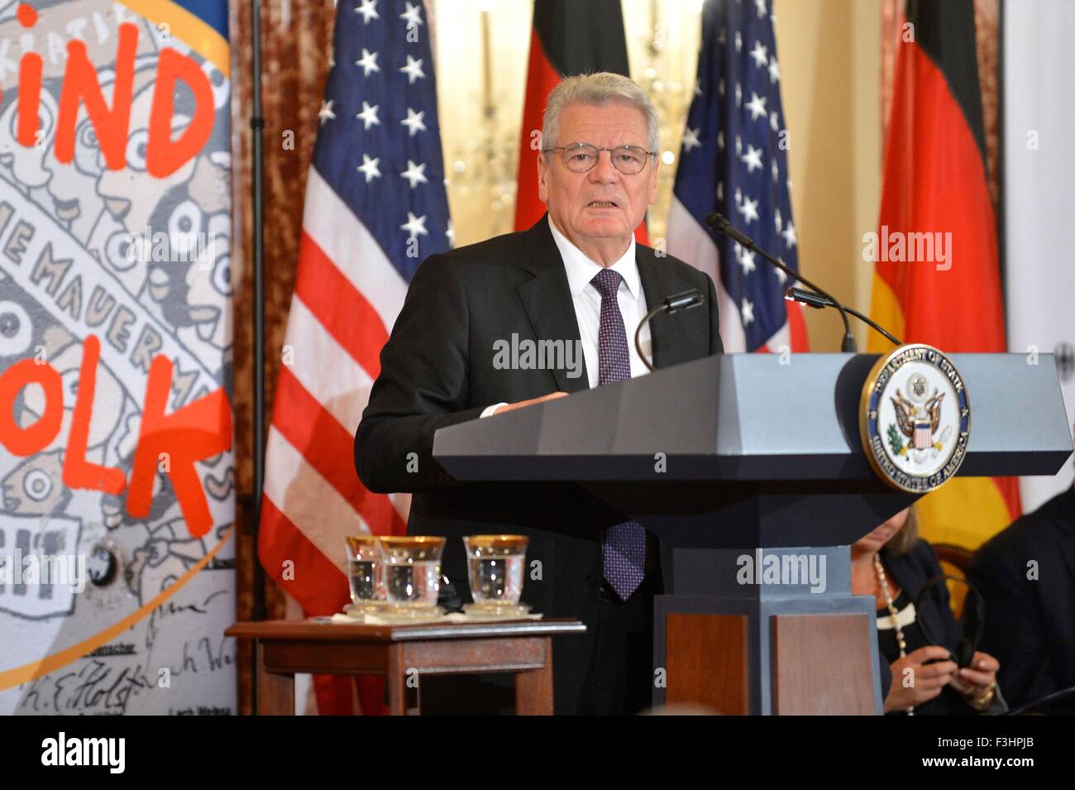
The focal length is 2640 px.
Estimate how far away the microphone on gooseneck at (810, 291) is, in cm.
382.0
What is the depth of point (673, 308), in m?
3.207
